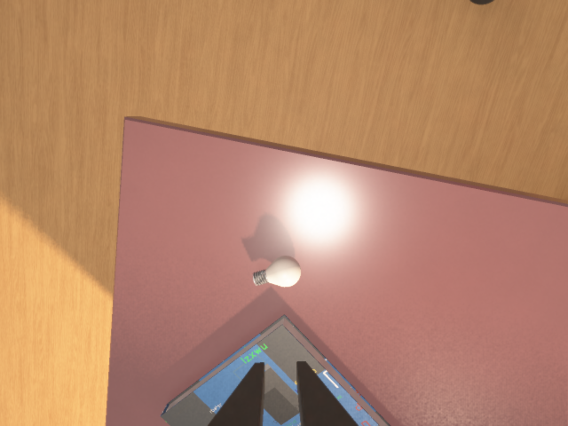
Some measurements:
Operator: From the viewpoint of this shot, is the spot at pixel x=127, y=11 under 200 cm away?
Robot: Yes.
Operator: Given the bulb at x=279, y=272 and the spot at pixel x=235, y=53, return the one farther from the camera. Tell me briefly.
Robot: Probably the spot at pixel x=235, y=53.
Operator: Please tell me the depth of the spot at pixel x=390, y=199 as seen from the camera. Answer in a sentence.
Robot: I'd say 29.8 cm.
